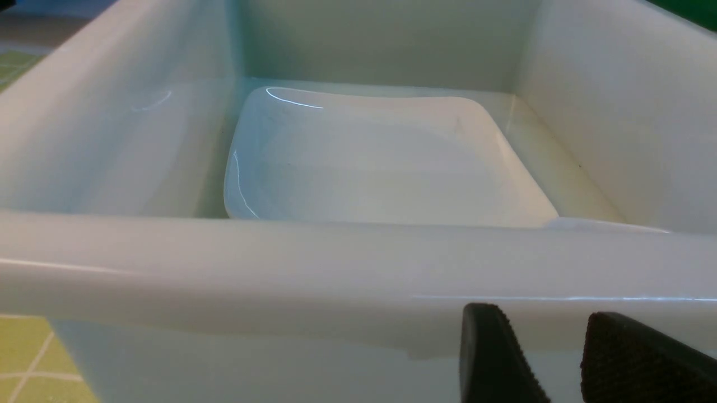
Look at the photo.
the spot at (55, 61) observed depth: 8.3 inches
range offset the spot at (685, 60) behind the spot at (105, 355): 6.3 inches
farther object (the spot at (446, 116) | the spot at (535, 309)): The spot at (446, 116)
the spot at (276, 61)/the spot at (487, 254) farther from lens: The spot at (276, 61)
